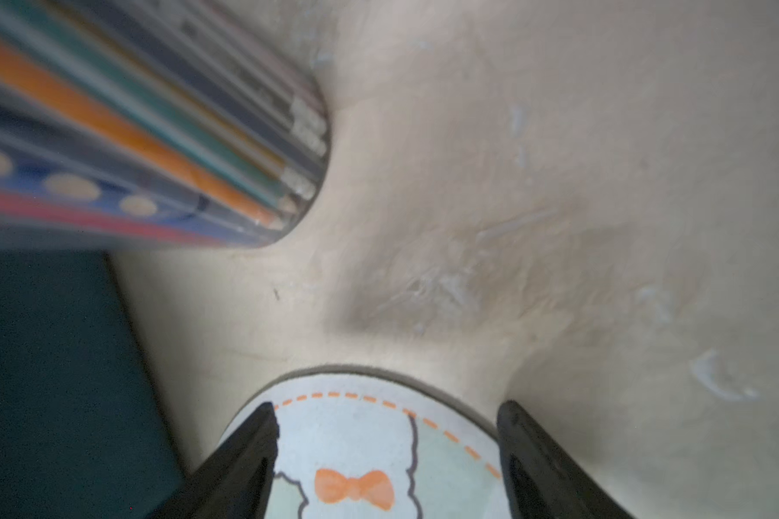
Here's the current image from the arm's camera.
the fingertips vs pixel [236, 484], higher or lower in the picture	higher
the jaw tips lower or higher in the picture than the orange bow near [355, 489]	higher
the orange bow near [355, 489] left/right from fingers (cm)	1.3 left
